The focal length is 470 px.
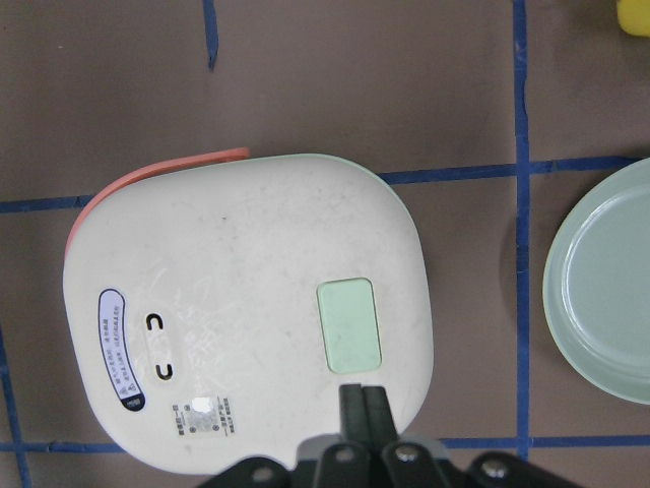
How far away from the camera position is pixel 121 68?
1.300ft

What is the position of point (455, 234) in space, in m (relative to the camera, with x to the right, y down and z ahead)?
(0.104, -0.005, 0.393)

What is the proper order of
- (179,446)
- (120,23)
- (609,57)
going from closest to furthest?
(179,446)
(609,57)
(120,23)

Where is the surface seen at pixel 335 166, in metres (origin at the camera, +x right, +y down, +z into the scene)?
(0.002, -0.036, 0.224)

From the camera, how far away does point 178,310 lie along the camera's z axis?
0.226 metres

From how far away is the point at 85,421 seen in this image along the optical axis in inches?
17.96

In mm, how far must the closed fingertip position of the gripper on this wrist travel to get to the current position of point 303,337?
69

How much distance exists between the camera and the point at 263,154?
1.301ft

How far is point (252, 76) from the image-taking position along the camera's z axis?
0.387 meters

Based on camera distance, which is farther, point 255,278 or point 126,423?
point 126,423

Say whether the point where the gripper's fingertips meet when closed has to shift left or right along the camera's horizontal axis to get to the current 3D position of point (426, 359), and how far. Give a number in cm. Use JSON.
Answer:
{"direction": "right", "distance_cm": 3.6}

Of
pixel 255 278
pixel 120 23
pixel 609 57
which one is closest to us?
pixel 255 278

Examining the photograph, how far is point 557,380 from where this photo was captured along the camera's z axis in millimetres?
405

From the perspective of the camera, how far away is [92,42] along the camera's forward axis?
1.296 ft

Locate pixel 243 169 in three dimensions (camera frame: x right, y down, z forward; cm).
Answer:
(-4.2, -3.5, 22.7)

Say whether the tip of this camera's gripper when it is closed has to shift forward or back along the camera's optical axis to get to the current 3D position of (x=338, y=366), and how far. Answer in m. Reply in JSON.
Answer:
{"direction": "forward", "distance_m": 0.065}

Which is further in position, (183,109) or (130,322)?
(183,109)

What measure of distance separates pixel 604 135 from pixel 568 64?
0.063 meters

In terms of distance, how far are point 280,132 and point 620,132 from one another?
0.270 metres

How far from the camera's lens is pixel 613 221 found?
1.203 feet

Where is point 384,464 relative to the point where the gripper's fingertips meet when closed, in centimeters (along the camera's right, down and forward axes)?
(0.2, -0.7, -4.9)

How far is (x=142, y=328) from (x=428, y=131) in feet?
0.865

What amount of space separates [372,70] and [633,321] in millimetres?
294

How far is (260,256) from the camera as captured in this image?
0.219 m

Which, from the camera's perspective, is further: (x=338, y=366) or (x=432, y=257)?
(x=432, y=257)

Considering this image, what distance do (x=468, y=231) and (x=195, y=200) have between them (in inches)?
9.70

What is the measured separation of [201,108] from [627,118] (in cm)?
34.2
